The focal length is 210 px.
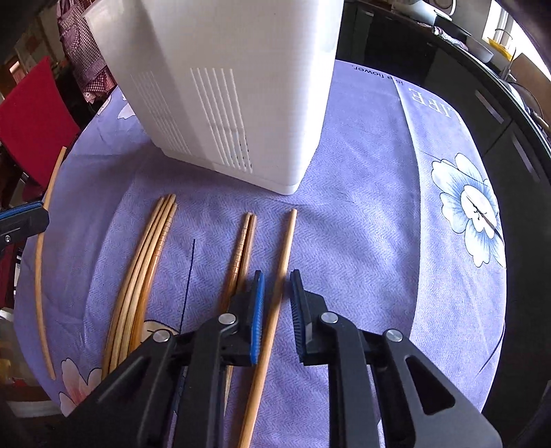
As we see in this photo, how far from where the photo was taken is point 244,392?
0.329 feet

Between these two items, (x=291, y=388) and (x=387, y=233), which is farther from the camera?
(x=387, y=233)

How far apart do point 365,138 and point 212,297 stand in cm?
18.5

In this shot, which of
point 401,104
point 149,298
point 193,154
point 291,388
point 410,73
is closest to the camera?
point 291,388

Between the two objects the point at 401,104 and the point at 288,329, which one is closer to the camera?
the point at 288,329

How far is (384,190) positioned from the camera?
0.496 feet

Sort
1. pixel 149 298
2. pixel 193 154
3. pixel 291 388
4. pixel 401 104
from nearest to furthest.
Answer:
pixel 291 388, pixel 149 298, pixel 193 154, pixel 401 104

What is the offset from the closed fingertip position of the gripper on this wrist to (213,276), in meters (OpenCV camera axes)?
(-0.040, -0.005, 0.001)

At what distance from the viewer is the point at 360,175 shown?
0.515 ft

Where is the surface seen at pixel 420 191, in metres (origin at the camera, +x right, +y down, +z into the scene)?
(0.127, -0.031, 0.150)

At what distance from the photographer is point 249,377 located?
105 millimetres

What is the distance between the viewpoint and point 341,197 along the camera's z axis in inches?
5.87

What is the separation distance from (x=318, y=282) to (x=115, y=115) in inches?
13.56

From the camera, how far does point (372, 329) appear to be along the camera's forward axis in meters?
0.11

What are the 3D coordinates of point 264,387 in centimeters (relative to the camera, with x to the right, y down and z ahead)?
(-0.6, 9.7, 10.2)

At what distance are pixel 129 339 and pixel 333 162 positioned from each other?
0.21 metres

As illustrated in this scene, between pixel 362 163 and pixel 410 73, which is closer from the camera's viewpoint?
pixel 362 163

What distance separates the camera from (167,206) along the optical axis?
0.15 meters

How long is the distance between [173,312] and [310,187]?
13.1cm

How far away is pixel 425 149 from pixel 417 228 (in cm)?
10.3

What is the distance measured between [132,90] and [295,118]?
0.11 m

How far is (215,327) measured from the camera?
2.85 inches

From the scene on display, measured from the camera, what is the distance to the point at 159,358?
0.178 feet

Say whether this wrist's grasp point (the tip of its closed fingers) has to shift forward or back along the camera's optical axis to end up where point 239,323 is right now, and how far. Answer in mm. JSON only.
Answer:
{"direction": "back", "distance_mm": 51}

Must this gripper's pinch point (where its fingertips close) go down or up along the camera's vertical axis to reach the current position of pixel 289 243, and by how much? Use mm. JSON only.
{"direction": "up", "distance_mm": 27}

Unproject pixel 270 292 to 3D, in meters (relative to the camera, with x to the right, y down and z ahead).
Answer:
(-0.002, 0.040, 0.126)

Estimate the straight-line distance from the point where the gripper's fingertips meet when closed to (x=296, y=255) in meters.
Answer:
0.02
